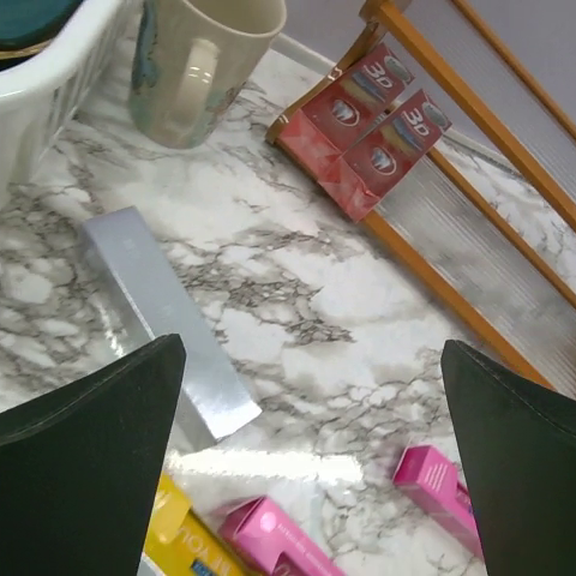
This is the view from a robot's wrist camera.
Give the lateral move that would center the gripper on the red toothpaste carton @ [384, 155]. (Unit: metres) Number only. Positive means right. 0.059
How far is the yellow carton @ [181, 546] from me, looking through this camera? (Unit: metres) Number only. 0.274
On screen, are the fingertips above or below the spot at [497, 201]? below
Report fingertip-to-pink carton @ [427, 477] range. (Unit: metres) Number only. 0.279
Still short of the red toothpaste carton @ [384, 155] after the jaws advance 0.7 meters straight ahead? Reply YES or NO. NO
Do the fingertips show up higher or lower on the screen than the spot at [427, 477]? higher
